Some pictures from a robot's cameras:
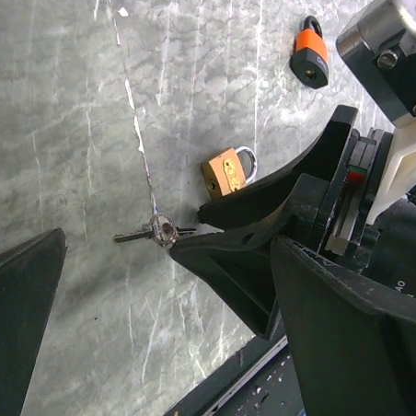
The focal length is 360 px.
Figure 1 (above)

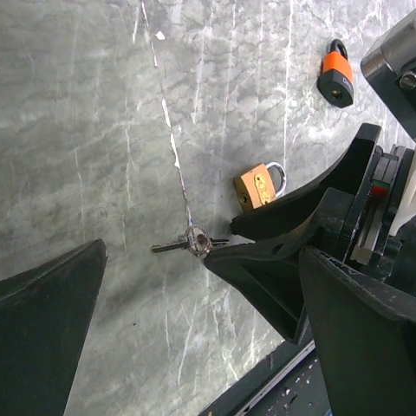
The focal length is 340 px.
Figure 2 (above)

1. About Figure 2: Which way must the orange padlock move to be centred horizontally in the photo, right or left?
Left
